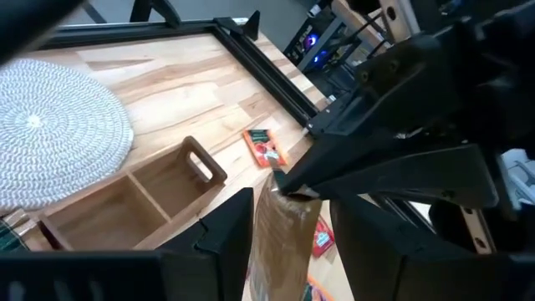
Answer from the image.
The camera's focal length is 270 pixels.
**Question:** If the gripper moved sideways into the round white disc at (50, 125), which side of the gripper, right or left, would lead into the contact, as the camera sees it?
**Answer:** left

**Question:** After exchanging the two side halves of this picture, would the left half contain the part of the brown wooden tray at (133, 201)?
**Answer:** no

